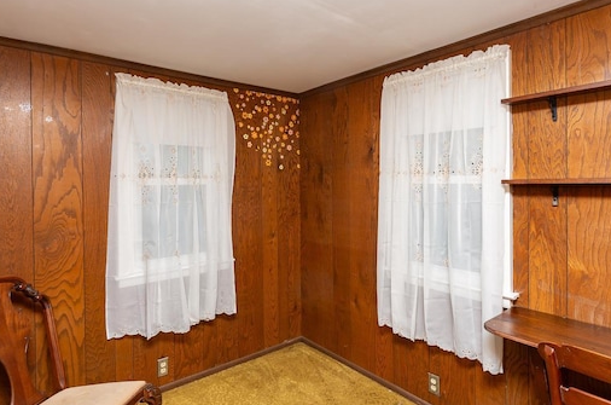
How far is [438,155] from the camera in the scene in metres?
2.32

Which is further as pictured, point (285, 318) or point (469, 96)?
point (285, 318)

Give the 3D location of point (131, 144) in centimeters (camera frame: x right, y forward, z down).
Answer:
(-117, 256, -38)

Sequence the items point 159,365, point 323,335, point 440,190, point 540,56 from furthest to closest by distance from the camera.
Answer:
point 323,335, point 159,365, point 440,190, point 540,56

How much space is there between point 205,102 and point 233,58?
477 millimetres

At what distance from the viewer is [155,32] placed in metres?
2.12

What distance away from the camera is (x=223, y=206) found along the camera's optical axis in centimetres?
300

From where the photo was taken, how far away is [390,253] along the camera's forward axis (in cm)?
261

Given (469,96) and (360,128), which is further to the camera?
(360,128)

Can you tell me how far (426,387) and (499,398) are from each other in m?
0.49

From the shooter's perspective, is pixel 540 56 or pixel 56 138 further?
pixel 56 138

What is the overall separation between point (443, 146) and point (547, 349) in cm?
130

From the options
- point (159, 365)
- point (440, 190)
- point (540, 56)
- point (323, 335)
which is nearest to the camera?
point (540, 56)

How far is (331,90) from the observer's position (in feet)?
10.4

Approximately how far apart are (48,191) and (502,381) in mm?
2884

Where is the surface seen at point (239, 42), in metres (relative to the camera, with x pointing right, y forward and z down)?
(-0.39, 2.29, -0.94)

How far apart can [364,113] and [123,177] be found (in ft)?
5.79

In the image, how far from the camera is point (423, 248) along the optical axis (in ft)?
7.91

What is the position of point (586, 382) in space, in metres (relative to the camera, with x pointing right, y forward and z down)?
(1.33, 1.76, 0.85)

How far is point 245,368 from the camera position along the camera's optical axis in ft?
10.2

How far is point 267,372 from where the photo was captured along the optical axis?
3.01 m

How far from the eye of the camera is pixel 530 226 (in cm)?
201

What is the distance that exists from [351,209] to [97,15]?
2.03 meters
